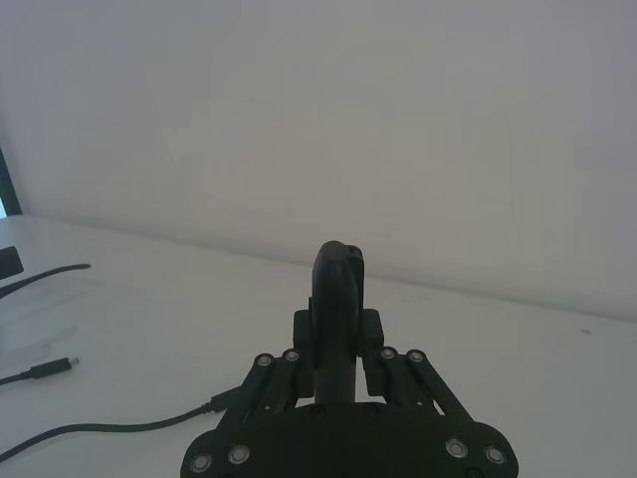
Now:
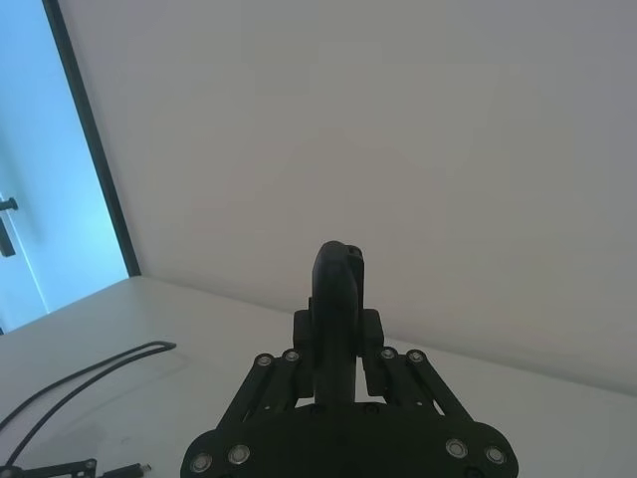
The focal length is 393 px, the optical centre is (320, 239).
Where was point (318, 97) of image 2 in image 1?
[232, 43]
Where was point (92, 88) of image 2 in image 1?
out of view
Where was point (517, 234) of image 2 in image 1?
[390, 175]
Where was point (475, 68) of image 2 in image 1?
[366, 37]
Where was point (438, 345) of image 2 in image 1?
hidden
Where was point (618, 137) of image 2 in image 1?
[459, 105]
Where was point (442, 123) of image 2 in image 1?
[339, 81]
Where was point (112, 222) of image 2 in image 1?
out of view
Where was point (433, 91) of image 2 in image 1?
[333, 52]
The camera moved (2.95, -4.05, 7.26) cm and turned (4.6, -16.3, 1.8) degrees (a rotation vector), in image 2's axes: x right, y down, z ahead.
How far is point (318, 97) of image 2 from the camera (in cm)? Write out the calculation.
In image 1: (232, 43)
Lens distortion: small
With the camera's turn undone = (232, 43) rotated by (-4.6, 16.3, -1.8) degrees = (341, 86)
Parallax in x = 341 - 318 = 23 px
Pixels from centre = 341 - 320 = 21 px
Depth = (focal length · move right - pixels from centre · move ahead) / parallax = (393 · 2.95 - 21 · 7.26) / 23 = (1159.35 - 152.46) / 23 = 1006.89 / 23 = 43.8 cm
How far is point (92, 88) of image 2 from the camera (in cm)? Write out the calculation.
In image 1: out of view, so can't triangulate
Depth ≈ 66.0 cm
